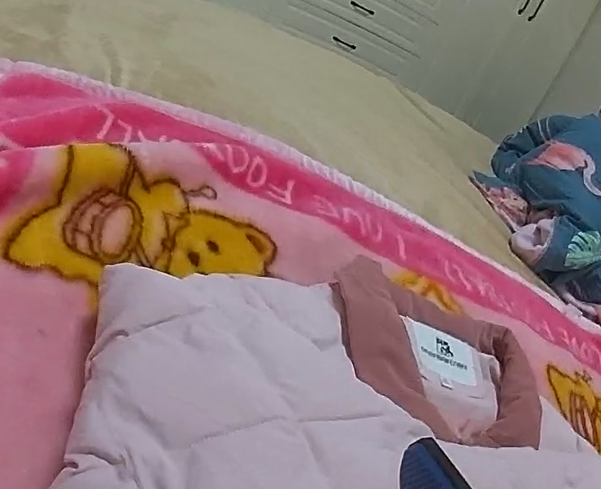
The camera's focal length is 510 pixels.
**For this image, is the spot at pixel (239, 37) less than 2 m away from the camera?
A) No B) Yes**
B

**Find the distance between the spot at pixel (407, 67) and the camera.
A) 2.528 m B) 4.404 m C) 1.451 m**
A

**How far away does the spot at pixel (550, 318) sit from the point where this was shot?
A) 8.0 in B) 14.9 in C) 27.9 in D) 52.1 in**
C

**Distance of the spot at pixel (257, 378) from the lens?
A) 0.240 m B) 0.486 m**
A

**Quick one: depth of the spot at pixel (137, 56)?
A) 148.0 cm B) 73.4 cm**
B

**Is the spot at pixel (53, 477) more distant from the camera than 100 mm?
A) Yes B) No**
A

